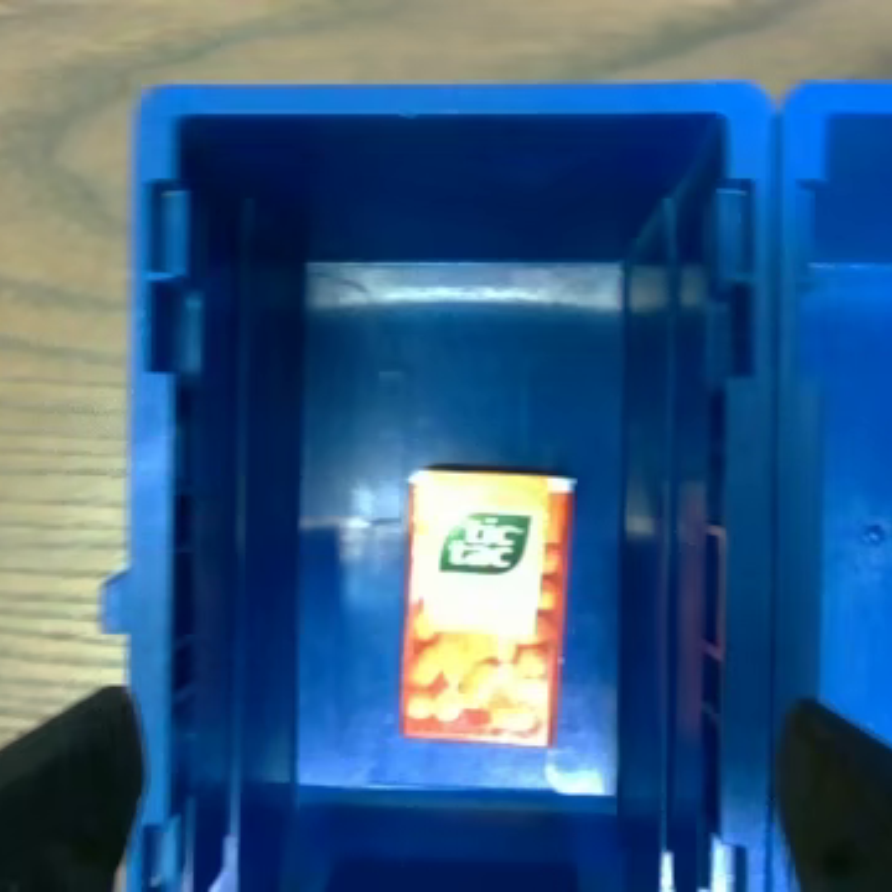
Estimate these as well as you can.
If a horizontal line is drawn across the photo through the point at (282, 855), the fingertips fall above it.
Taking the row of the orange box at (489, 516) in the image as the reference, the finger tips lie below it.
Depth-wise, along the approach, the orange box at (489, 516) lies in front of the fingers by 0.071 m.
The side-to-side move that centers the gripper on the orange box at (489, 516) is 0.005 m right.
